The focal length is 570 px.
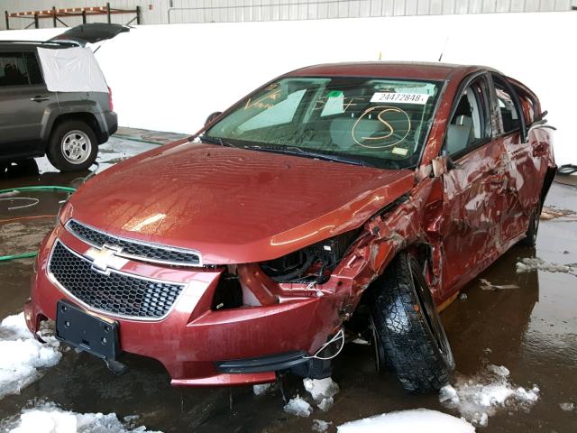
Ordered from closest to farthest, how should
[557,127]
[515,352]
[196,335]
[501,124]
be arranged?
[196,335] < [515,352] < [501,124] < [557,127]

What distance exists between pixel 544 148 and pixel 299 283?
3.24 meters

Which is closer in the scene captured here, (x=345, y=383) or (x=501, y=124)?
(x=345, y=383)

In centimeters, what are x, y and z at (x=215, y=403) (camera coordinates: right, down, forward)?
(-35, 91, 278)

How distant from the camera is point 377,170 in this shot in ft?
9.86

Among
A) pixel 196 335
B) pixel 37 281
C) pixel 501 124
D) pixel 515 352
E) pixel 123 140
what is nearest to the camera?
pixel 196 335

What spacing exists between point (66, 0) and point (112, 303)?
18398mm

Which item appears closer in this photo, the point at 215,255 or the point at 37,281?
the point at 215,255

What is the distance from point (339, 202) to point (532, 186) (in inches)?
101

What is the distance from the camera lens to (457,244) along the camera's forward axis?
11.0 ft

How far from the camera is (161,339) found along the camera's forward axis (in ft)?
7.57

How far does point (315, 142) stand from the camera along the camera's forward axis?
3449 millimetres

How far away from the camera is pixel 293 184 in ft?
9.20

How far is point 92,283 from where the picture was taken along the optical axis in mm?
2494

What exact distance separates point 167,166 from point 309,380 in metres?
1.37

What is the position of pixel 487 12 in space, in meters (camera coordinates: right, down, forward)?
(3.15, -3.24, 9.09)

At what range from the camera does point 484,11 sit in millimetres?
9117

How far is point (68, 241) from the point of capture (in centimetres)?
269

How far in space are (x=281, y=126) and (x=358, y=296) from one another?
1.57 meters

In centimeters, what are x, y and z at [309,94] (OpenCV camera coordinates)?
(14, -82, 386)

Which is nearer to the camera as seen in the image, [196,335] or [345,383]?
[196,335]

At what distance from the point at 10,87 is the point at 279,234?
20.3 feet

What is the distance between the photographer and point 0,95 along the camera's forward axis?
7.07 m
